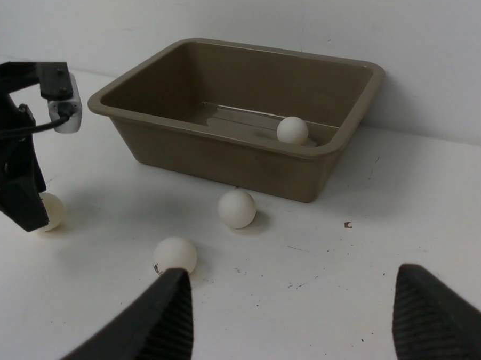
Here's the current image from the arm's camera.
gripper opening for the ball near (237,211):
39 mm
